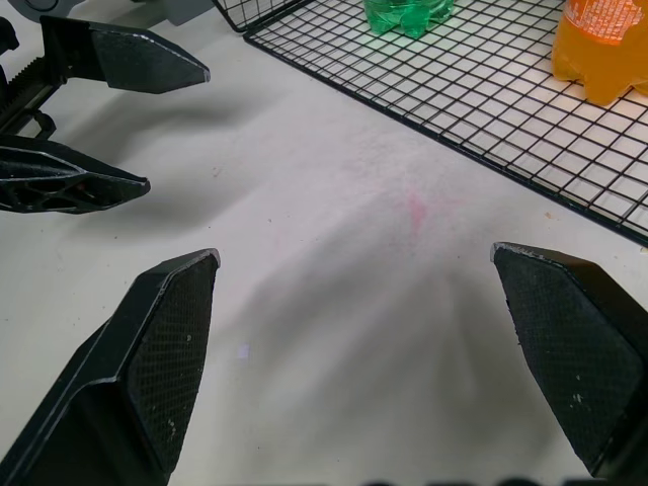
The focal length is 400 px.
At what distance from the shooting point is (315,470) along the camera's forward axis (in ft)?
0.396

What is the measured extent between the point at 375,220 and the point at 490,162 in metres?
0.061

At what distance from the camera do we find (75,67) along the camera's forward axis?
0.184 metres

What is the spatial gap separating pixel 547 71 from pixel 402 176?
0.364 feet

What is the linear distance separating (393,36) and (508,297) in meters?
0.230

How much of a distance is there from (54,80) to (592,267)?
0.704ft

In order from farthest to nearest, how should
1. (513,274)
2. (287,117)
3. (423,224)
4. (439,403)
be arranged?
1. (287,117)
2. (423,224)
3. (439,403)
4. (513,274)

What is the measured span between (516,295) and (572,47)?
157 millimetres

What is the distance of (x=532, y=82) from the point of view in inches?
8.45

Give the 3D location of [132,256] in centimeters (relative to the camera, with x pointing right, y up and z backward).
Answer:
(-8.8, -0.7, -18.9)

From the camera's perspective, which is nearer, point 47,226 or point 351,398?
point 351,398

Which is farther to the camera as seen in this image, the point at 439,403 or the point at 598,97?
the point at 598,97

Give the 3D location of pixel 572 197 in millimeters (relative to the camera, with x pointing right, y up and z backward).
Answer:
(105, 18, -163)

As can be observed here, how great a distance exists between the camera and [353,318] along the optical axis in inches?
5.87

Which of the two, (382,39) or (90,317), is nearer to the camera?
(90,317)

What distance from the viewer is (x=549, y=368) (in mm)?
80

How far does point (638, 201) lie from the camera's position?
0.511ft

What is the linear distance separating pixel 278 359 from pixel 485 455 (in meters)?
0.072

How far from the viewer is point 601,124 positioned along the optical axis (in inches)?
7.36

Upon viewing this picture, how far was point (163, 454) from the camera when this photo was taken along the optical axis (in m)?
0.067

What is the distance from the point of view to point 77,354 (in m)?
0.061

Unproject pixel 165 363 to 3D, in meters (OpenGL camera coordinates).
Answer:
(-0.027, -0.021, -0.069)

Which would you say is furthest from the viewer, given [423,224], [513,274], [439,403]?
[423,224]
